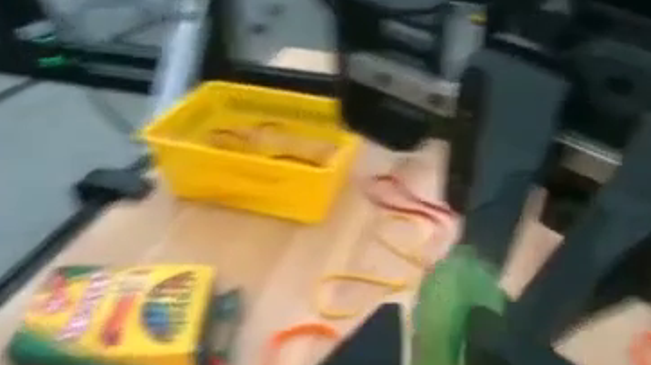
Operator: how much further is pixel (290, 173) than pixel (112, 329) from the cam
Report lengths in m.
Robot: 0.099 m.
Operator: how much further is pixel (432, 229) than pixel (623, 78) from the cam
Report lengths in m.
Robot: 0.285 m.
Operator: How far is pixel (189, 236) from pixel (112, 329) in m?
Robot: 0.125 m.
